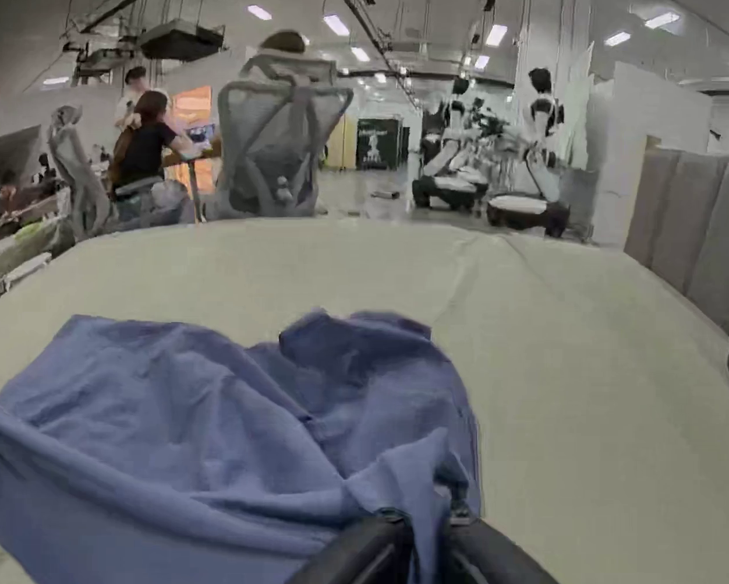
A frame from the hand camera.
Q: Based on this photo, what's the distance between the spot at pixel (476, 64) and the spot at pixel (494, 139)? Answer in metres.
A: Around 4.65 m.
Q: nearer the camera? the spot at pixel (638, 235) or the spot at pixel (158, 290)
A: That would be the spot at pixel (158, 290).
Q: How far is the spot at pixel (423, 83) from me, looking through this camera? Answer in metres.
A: Maybe 6.59 m.
